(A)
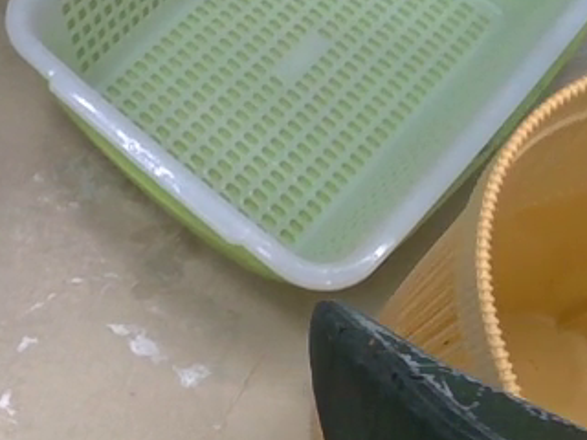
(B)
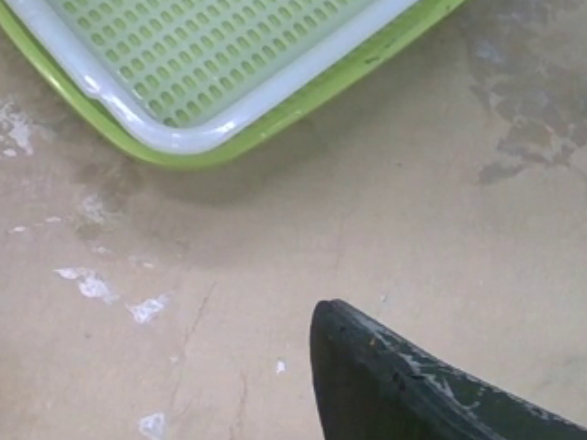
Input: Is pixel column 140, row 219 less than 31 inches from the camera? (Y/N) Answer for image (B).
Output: Y
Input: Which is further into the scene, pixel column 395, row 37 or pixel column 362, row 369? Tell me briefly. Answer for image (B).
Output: The more distant is pixel column 395, row 37.
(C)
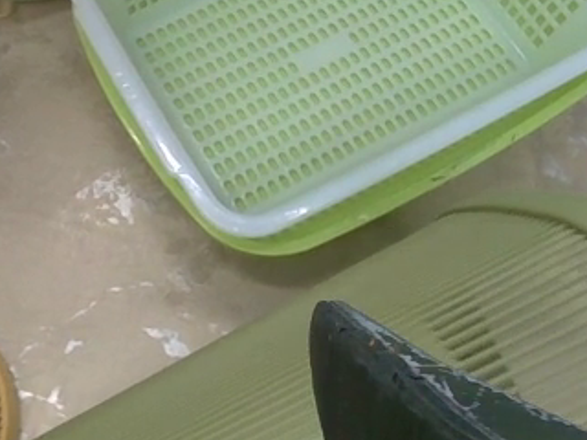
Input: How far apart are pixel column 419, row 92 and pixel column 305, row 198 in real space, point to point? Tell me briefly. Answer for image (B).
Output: My estimate is 4.5 inches.
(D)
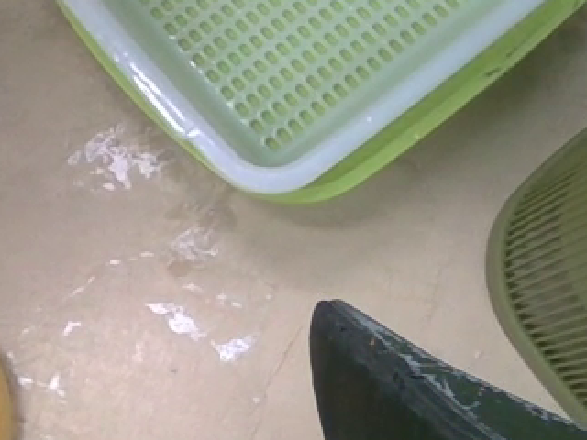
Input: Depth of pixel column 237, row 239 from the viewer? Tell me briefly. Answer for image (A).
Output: The camera is 16.5 inches from pixel column 237, row 239.
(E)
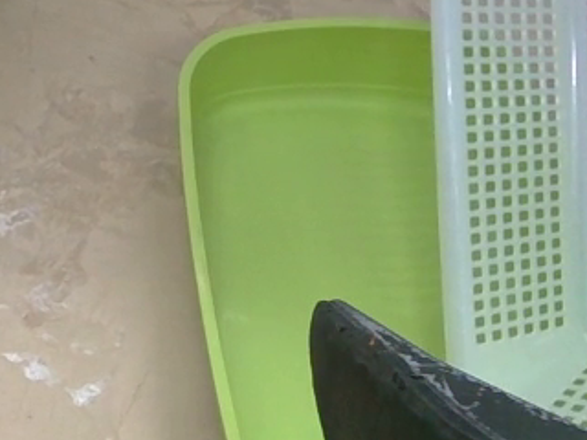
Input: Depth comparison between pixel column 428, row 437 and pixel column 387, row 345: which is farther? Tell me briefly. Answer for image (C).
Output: The farther one is pixel column 387, row 345.
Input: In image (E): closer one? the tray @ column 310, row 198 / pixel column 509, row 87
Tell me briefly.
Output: Pixel column 509, row 87, by the look of it.
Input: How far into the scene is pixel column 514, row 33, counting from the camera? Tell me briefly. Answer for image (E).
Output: 18.6 inches from the camera.
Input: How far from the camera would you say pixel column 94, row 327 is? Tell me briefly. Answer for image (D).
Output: Somewhere near 20.1 inches.
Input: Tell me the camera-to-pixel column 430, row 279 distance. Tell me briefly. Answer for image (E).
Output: Looks like 25.1 inches.
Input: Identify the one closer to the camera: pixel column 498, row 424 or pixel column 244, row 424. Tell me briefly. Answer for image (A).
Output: Going with pixel column 498, row 424.
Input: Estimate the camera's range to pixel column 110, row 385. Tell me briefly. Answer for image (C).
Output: It's about 21.3 inches away.
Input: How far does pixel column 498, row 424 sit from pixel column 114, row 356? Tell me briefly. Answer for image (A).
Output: That's roughly 16.6 inches.
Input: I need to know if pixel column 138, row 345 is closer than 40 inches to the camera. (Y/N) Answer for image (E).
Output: Y
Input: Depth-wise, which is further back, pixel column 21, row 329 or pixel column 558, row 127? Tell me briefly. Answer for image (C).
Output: It would be pixel column 558, row 127.
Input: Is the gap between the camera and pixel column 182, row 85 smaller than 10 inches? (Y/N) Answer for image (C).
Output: N
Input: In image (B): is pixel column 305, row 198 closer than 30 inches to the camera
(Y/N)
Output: Y
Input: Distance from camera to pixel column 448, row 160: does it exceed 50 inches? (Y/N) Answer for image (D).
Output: N
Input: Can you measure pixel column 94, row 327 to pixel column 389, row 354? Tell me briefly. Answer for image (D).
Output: Close to 16.6 inches.
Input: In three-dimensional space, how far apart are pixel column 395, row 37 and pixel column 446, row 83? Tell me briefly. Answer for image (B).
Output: approx 4.4 inches
